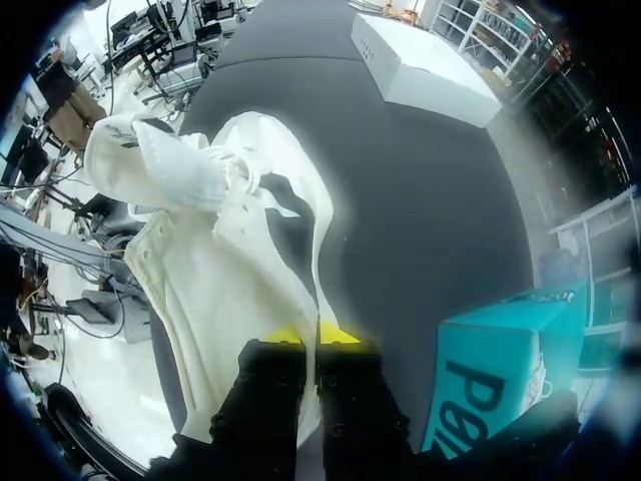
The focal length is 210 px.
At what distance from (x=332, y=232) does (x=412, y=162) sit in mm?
181

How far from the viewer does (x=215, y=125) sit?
0.978 ft

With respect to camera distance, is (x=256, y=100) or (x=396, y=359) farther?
(x=256, y=100)

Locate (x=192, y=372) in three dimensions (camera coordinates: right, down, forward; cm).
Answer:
(-11.7, 12.5, 15.2)

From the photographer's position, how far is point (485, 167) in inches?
12.27

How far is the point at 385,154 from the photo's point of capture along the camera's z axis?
29.5 cm

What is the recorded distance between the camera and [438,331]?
234 millimetres

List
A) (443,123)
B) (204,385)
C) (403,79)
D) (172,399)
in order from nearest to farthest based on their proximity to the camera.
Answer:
(204,385)
(172,399)
(403,79)
(443,123)

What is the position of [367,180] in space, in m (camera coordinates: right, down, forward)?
(0.075, -0.087, 0.281)

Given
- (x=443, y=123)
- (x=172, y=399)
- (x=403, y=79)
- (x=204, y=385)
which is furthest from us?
(x=443, y=123)

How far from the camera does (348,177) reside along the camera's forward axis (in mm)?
281

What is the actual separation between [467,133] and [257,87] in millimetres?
457

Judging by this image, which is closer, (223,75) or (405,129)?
(405,129)

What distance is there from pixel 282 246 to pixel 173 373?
0.792 feet

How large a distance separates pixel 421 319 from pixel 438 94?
407 millimetres

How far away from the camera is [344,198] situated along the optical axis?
27.2 centimetres

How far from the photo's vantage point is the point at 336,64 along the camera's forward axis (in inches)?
14.10

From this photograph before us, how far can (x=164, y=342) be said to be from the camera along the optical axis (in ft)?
0.704

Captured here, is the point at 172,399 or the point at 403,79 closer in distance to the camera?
the point at 172,399

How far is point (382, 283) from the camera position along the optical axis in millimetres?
249

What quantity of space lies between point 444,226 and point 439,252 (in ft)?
0.136

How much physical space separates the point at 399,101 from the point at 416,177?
18.2cm

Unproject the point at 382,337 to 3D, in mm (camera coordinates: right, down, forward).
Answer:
(84, 116, 233)
